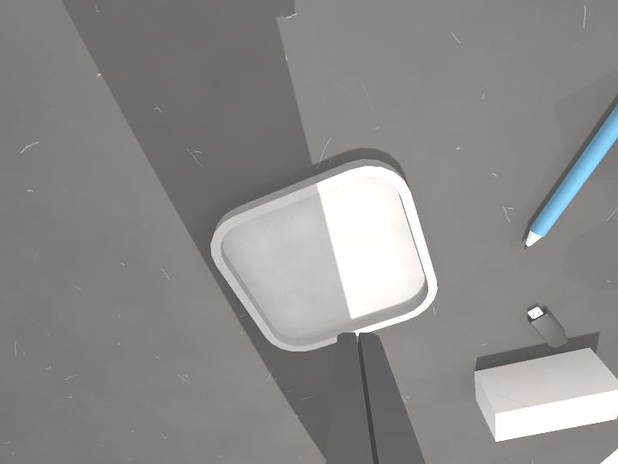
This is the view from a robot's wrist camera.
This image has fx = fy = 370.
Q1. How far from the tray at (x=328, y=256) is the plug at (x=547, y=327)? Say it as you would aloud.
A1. seven inches

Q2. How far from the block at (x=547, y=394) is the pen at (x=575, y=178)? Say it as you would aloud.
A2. seven inches

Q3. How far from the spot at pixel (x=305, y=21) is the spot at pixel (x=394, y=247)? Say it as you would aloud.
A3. five inches

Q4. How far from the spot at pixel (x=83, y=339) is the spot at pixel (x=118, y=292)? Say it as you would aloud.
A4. two inches

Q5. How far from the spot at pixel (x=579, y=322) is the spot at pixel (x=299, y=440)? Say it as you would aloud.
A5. ten inches

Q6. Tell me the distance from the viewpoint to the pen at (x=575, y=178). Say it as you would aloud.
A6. eight inches

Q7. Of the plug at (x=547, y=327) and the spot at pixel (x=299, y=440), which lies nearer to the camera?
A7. the plug at (x=547, y=327)

